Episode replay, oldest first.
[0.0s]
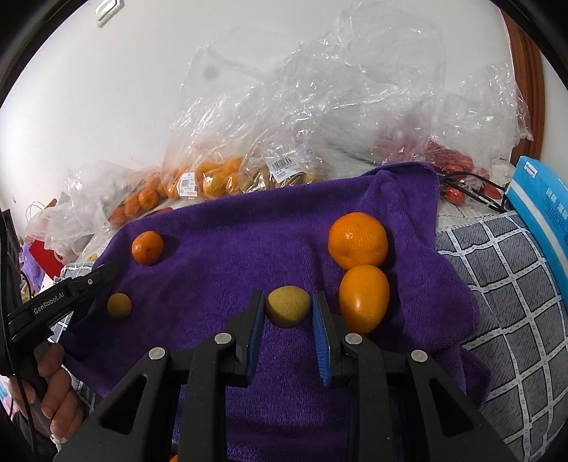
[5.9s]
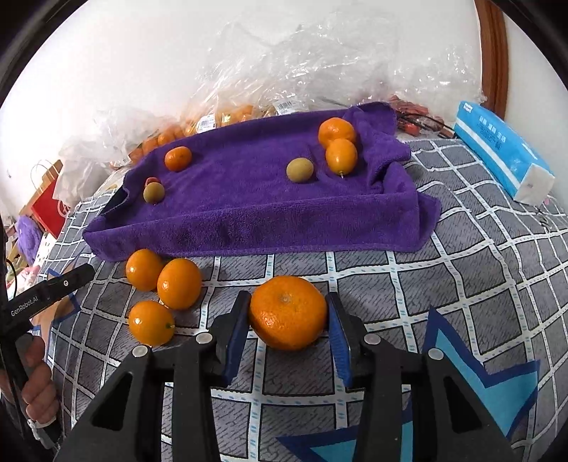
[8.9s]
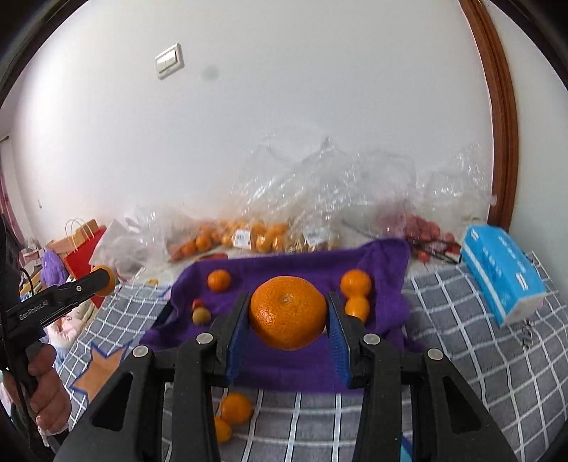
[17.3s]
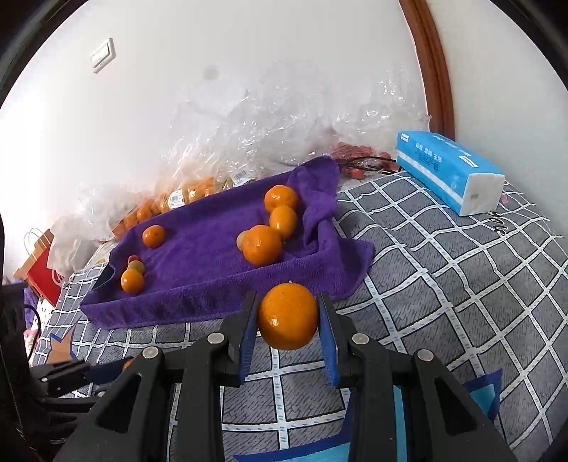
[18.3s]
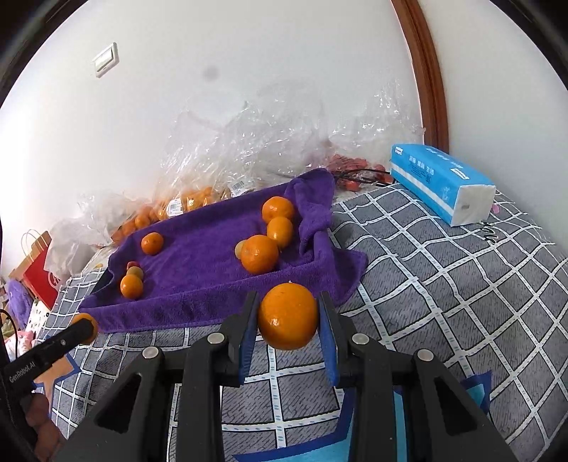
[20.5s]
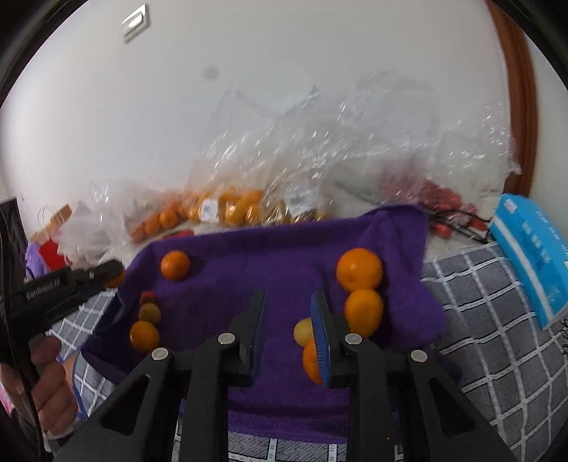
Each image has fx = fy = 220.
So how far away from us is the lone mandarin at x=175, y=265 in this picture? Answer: 24.8 cm
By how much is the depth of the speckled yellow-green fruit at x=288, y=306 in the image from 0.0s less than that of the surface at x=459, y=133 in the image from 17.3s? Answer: 24.9 cm
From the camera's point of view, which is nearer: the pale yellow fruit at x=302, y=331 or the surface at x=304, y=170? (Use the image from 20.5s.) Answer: The pale yellow fruit at x=302, y=331
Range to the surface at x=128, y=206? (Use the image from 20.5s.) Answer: 31.6 cm
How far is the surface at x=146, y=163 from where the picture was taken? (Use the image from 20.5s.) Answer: 42.4 cm
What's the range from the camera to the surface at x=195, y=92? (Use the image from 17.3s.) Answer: 37.4 cm
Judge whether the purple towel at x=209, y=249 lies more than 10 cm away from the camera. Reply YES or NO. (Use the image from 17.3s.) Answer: YES
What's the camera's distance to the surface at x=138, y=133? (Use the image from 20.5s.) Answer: 37.8 cm
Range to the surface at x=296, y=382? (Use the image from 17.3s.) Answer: 12.1 cm
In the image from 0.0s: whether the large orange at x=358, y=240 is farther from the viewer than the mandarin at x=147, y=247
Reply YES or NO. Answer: NO
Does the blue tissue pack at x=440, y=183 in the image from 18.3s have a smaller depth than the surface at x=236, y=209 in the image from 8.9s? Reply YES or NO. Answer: YES
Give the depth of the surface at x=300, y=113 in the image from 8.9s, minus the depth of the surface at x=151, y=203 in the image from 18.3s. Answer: -7.5 cm
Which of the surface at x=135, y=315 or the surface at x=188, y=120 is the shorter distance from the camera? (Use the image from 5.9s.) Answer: The surface at x=135, y=315
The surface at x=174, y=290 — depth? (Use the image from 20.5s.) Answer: 24.5 cm
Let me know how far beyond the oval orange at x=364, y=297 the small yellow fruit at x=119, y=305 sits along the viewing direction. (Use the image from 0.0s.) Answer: 4.6 cm
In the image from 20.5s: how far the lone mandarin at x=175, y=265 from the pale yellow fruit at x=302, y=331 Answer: 18.1 cm
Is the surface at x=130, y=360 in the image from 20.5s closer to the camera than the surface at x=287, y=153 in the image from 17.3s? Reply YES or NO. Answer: YES
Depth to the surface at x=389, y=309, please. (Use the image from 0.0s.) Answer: 12.2 cm
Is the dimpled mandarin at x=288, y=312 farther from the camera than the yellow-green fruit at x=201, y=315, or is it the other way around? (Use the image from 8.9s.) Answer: The yellow-green fruit
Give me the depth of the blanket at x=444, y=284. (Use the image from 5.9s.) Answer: 11.2 cm
